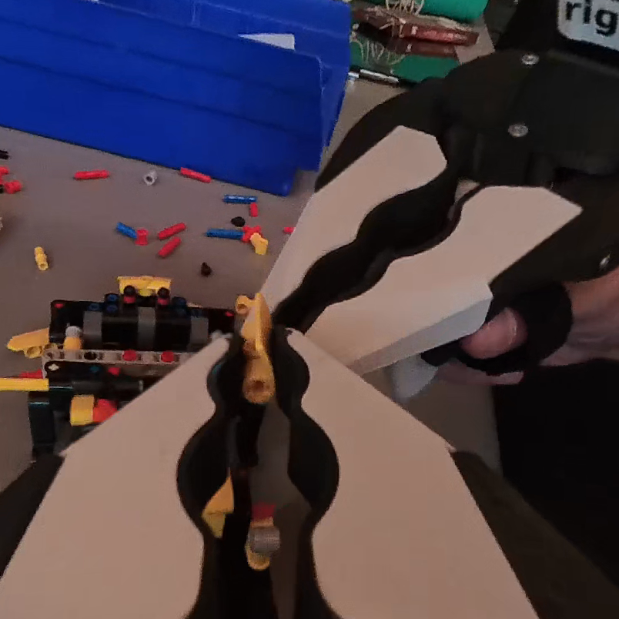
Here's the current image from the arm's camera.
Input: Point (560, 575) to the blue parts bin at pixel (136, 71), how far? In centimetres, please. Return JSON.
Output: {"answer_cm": 44.4}
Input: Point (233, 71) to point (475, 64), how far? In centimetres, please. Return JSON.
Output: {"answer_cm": 24.8}
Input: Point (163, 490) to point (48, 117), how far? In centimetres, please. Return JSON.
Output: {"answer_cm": 46.0}
